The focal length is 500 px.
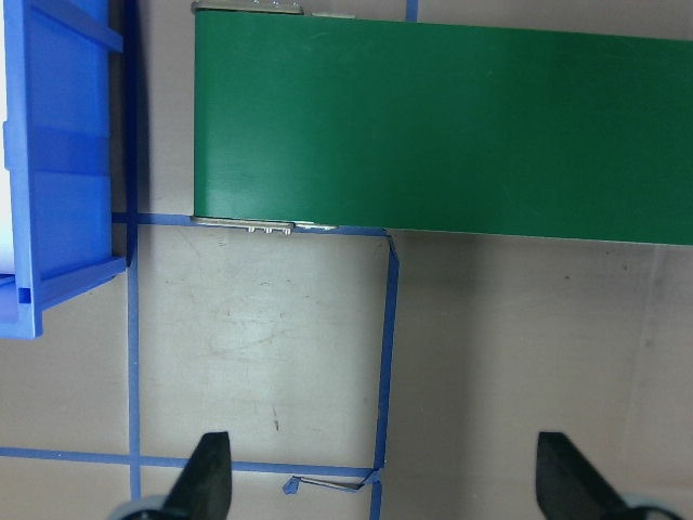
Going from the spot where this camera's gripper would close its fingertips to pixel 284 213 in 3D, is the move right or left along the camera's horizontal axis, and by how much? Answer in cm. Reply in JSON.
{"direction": "left", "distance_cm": 6.2}

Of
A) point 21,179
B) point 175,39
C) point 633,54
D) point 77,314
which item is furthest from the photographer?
point 77,314

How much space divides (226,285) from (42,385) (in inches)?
8.04

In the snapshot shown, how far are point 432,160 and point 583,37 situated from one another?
0.138 m

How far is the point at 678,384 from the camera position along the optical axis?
477 mm

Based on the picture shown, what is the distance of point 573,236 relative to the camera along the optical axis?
0.384 metres

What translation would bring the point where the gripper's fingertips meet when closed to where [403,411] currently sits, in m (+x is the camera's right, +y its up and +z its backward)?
(0.039, -0.085, -0.321)

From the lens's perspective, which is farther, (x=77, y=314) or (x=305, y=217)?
(x=77, y=314)

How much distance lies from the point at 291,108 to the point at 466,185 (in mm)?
142

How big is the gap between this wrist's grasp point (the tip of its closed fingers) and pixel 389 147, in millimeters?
259

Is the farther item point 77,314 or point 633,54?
point 77,314

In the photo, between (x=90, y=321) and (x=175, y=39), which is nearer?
(x=175, y=39)

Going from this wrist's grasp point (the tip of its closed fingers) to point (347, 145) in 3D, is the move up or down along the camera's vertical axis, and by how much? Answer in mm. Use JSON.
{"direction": "up", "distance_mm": 145}

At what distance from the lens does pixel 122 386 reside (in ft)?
1.567

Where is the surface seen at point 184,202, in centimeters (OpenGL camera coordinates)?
(-14.7, 5.4, -44.9)

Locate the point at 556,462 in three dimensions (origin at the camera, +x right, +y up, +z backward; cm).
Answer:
(5.4, -5.2, -13.1)

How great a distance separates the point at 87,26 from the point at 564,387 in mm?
505

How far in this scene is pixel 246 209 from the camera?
1.256 ft

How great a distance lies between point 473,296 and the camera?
46.3 centimetres

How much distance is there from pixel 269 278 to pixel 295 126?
14.9cm

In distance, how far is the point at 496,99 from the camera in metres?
0.370

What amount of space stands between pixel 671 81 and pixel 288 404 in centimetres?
41.5

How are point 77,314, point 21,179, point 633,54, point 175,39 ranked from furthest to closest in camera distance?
point 77,314 > point 175,39 > point 633,54 > point 21,179

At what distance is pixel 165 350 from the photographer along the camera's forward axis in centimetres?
47.2

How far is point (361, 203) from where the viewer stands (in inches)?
15.03

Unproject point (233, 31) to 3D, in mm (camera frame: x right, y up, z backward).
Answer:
(-84, 166, -362)

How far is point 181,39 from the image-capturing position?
1.399ft
